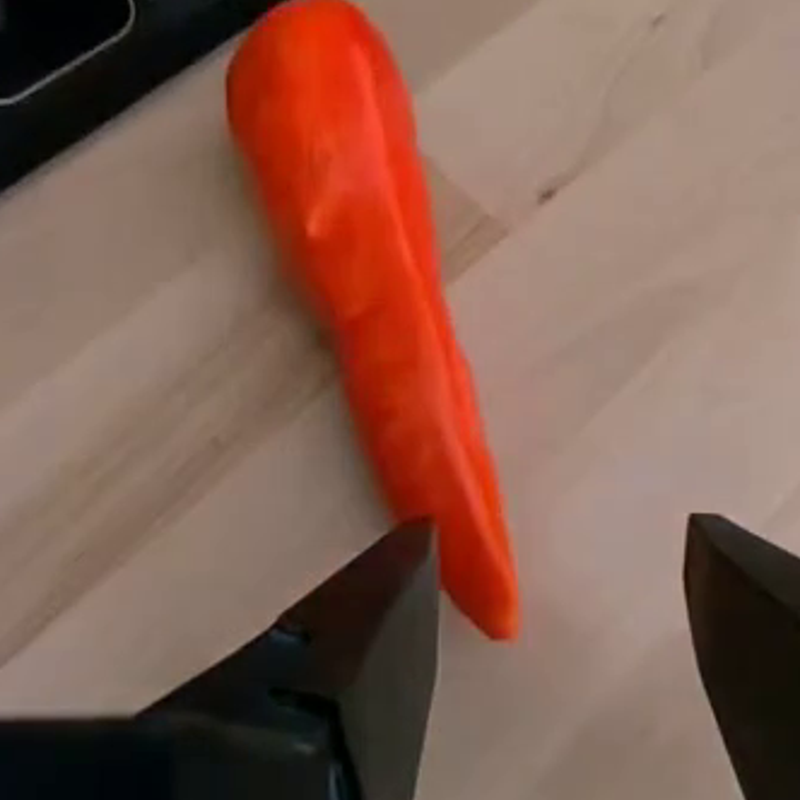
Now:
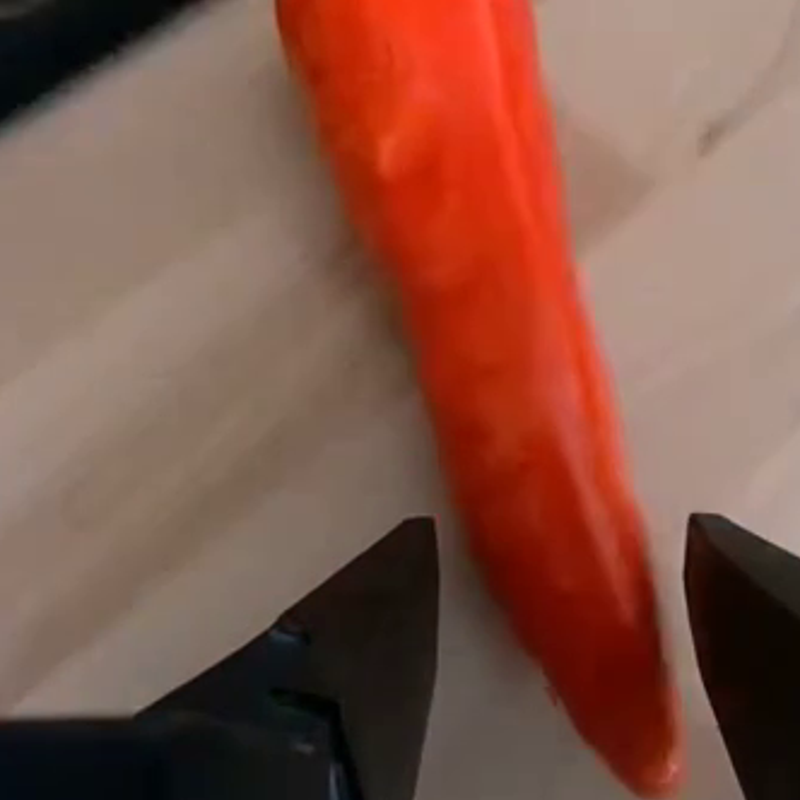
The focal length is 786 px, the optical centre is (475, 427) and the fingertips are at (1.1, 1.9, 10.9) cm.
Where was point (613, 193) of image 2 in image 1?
[476, 237]
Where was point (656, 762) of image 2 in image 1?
[502, 615]
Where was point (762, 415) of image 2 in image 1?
[584, 392]
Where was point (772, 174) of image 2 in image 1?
[592, 220]
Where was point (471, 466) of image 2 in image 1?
[377, 441]
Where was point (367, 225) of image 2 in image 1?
[299, 276]
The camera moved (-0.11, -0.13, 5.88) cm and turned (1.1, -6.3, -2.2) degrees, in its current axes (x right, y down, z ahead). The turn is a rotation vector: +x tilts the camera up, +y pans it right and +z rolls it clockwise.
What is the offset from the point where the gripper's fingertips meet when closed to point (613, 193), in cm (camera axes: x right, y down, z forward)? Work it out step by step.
Match in image 1: (476, 237)
Lens distortion: small
Corrected for the turn = (476, 237) rotated by (-1.1, 6.3, 2.2) degrees = (570, 254)
Parallax in y = 254 - 193 = 61 px
Pixels from centre = 254 - 427 = -173 px
Depth = (focal length * move down - pixels from centre * move ahead) / parallax = (786 * (-0.13) - (-173) * 5.88) / 61 = (-102.18 - (-1017.24)) / 61 = 915.06 / 61 = 15.0 cm
Right of the camera = (x - centre x) * depth / focal length = (613 - 475) * 15.0 / 786 = 2.6 cm
Down from the camera = (y - centre y) * depth / focal length = (193 - 427) * 15.0 / 786 = -4.5 cm
Offset = (right, down, depth) - fingertips = (2.6, -4.5, 15.0) - (1.1, 1.9, 10.9) = (1.5, -6.4, 4.1) cm
If I closed now, would that point be between the fingertips? no
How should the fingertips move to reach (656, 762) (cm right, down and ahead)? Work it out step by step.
Match in image 1: (502, 615)
Lens distortion: small
Corrected for the turn = (502, 615) rotated by (-1.1, 6.3, 2.2) degrees = (582, 635)
Parallax in y = 635 - 762 = -127 px
Pixels from centre = 635 - 427 = 208 px
Depth = (focal length * move down - pixels from centre * move ahead) / parallax = (786 * (-0.13) - 208 * 5.88) / (-127) = (-102.18 - 1223.04) / (-127) = -1325.22 / (-127) = 10.4 cm
Right of the camera = (x - centre x) * depth / focal length = (656 - 475) * 10.4 / 786 = 2.4 cm
Down from the camera = (y - centre y) * depth / focal length = (762 - 427) * 10.4 / 786 = 4.4 cm
Offset = (right, down, depth) - fingertips = (2.4, 4.4, 10.4) - (1.1, 1.9, 10.9) = (1.3, 2.5, -0.5) cm
If I closed now, would that point be between the fingertips? no
